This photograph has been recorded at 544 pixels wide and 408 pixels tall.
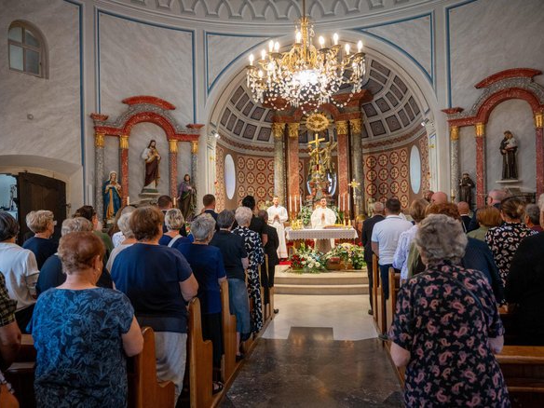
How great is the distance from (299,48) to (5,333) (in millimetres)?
7039

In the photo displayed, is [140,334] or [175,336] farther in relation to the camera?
[175,336]

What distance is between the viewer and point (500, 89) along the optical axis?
398 inches

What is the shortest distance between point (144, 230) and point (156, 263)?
0.23m

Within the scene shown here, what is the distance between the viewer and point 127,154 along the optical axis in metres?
10.9

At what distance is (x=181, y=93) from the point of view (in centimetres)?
1178

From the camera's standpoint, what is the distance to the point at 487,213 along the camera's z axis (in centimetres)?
370

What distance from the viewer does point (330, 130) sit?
16.4 metres

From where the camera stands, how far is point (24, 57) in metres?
9.66

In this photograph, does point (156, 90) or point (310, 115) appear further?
point (310, 115)

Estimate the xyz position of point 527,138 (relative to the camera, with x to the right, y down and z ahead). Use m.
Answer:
(5.64, -1.45, 9.94)

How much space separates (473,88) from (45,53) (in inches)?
385

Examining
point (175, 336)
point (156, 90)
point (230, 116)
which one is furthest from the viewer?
point (230, 116)

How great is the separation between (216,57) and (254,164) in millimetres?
4938

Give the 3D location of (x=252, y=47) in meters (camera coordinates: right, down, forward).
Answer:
(-0.52, -4.23, 12.24)

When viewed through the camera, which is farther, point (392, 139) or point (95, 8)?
point (392, 139)

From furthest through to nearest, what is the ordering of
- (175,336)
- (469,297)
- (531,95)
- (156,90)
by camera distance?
(156,90) → (531,95) → (175,336) → (469,297)

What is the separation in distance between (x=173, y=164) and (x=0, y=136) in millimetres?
3845

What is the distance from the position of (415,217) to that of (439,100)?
8.15 metres

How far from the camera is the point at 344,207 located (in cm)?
1401

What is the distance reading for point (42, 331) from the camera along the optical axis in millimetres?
1953

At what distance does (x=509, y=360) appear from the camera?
2335mm

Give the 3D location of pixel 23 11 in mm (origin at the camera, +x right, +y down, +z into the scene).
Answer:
(-5131, -3977, 9358)
